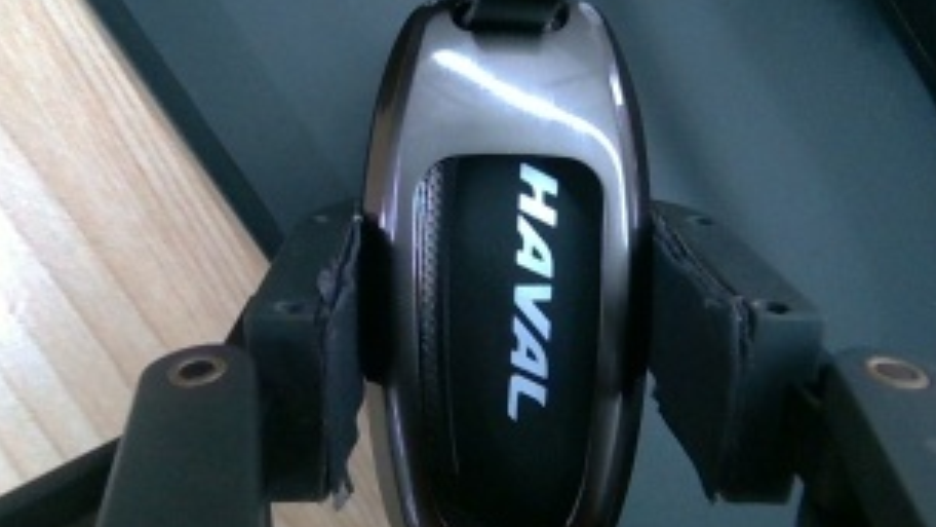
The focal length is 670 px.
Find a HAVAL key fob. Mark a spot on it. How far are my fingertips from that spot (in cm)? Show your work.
Where the fingertips would meet: at (497, 266), depth ≈ 11.2 cm
HAVAL key fob: at (503, 306), depth ≈ 8.8 cm
Forward = object depth − fingertip depth = 8.8 − 11.2 = -2.4 cm
Right of the fingertips ≈ -0.1 cm
Down from the fingertips ≈ 0.4 cm
Straight-line distance = √(forward² + right² + down²) = √((-2.4)² + (-0.1)² + 0.4²) = 2.4 cm
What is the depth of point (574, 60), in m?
0.088
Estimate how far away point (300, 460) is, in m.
0.074
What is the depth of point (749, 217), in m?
0.156
